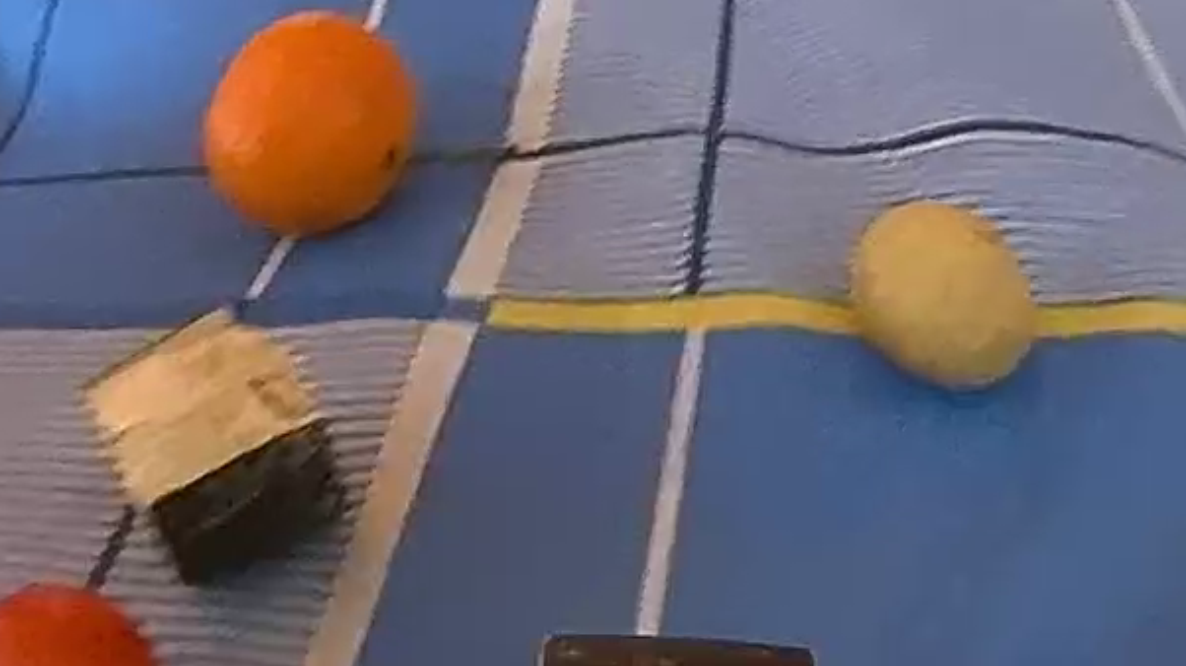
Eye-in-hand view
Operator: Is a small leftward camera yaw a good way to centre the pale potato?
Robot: no
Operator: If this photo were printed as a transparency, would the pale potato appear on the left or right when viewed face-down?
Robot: left
